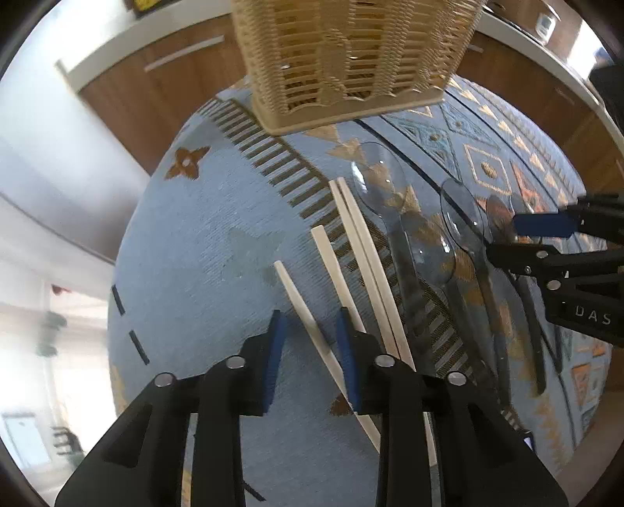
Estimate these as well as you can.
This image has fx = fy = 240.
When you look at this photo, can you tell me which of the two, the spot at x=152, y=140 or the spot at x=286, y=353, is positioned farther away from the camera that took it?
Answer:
the spot at x=152, y=140
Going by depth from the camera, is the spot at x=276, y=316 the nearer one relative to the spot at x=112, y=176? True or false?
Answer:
true
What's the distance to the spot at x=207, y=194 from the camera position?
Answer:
6.0in
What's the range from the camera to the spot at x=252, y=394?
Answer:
2.7in
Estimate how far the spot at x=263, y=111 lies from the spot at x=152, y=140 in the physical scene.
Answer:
16.0in
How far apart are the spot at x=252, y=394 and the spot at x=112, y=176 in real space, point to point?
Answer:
20.2in
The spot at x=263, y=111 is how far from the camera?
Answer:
6.0in
